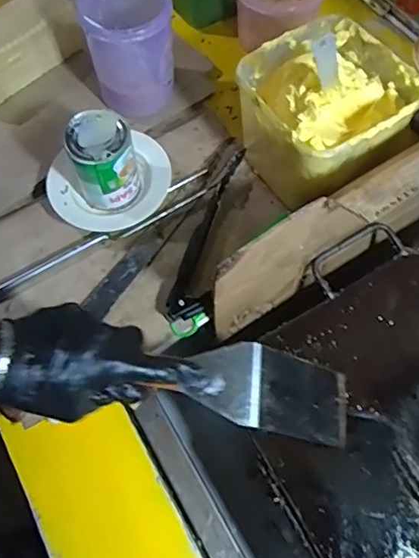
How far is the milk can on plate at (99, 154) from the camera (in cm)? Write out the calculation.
Opposite edges: (89, 110), (116, 209)
Physical size ≈ 11.8 cm
Apparent size = √((116 − 89)² + (209 − 110)²) = 103 px
Focal length ≈ 550 px
Depth = focal length × physical size / apparent size = 550 × 11.8 / 103 = 63.0 cm
